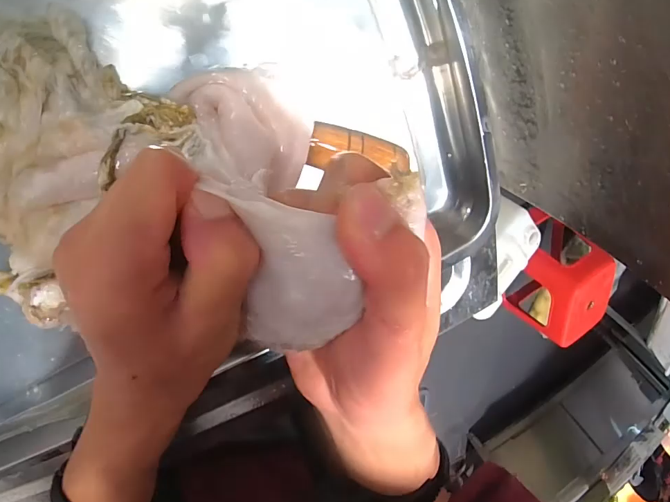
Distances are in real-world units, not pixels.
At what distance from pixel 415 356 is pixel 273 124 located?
0.154 m

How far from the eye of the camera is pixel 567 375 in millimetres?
2367

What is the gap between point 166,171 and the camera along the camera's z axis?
0.385 ft

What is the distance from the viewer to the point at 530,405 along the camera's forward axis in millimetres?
2332

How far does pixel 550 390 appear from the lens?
2329 millimetres

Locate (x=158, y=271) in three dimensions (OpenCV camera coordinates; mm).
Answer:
(-52, 6, 120)

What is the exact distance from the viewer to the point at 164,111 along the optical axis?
20.8 cm

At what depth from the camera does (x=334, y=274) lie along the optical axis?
13.3cm

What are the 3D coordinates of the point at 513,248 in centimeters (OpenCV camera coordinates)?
(51.1, -1.7, 113.5)

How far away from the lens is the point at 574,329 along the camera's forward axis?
134.8cm

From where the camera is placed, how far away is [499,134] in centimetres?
33.8

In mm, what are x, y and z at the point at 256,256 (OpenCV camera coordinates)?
(-24, 2, 132)

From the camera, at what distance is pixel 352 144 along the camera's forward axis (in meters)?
0.275
